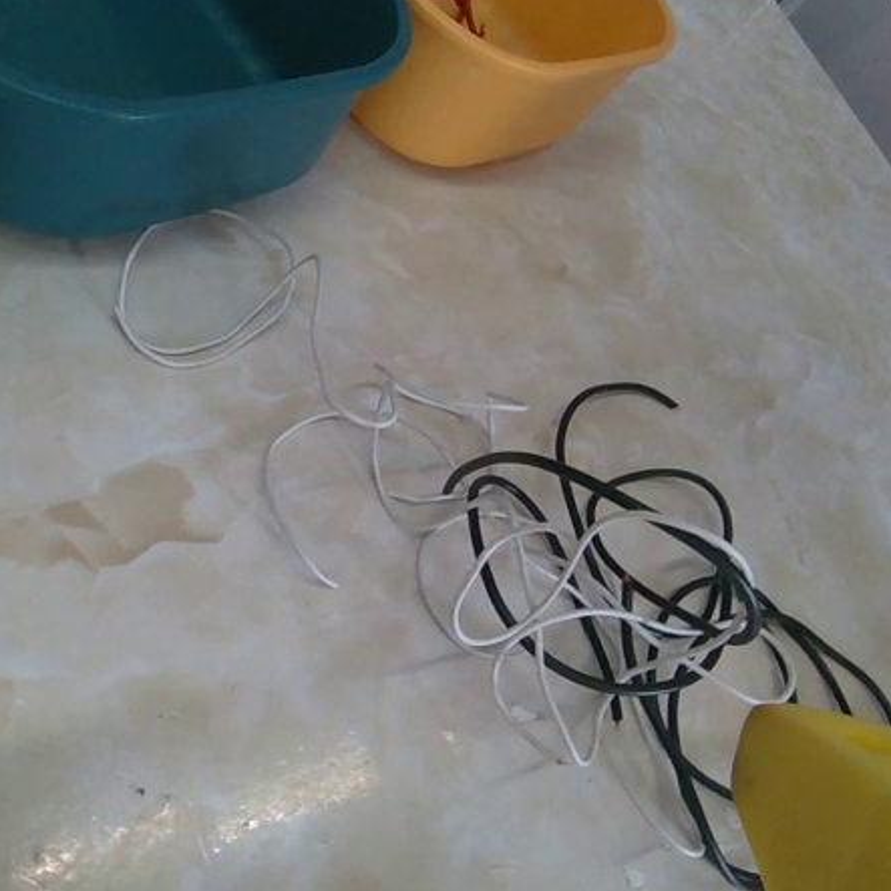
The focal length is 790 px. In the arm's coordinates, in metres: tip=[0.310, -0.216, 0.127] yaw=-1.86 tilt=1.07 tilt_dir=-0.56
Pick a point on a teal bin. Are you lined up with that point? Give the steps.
Teal bin: at (218, 47)
Going straight down, the gripper lands at: (131, 830)
Offset right in the image ≈ -0.009 m (as if seen from straight overhead; perspective puts the point's pixel right of the landing spot)
Offset up in the image ≈ 0.279 m
Image right, in the arm's axes = (cos(yaw), sin(yaw)) = (cos(-1.86), sin(-1.86)) = (-0.285, -0.958)
Image up, in the arm's axes = (-sin(yaw), cos(yaw)) = (0.958, -0.285)
Move = offset right · image right + offset up · image up = -0.009 · (-0.285, -0.958) + 0.279 · (0.958, -0.285) = (0.270, -0.071) m
Target = tip + move = (0.310, -0.216) + (0.270, -0.071) = (0.580, -0.287) m
Distance to move = √(0.270² + (-0.071)²) = 0.279 m
Lined up (within 0.02 m)? 0.279 ≥ 0.02, so no
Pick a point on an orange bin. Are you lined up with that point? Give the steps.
Orange bin: at (572, 27)
Going straight down, the gripper lands at: (131, 830)
Offset right in the image ≈ 0.154 m
Offset up in the image ≈ 0.361 m
Image right, in the arm's axes = (cos(yaw), sin(yaw)) = (cos(-1.86), sin(-1.86)) = (-0.285, -0.958)
Image up, in the arm's axes = (-sin(yaw), cos(yaw)) = (0.958, -0.285)
Move = offset right · image right + offset up · image up = 0.154 · (-0.285, -0.958) + 0.361 · (0.958, -0.285) = (0.302, -0.250) m
Target = tip + move = (0.310, -0.216) + (0.302, -0.250) = (0.612, -0.466) m
Distance to move = √(0.302² + (-0.250)²) = 0.392 m
Lined up (within 0.02 m)? 0.392 ≥ 0.02, so no
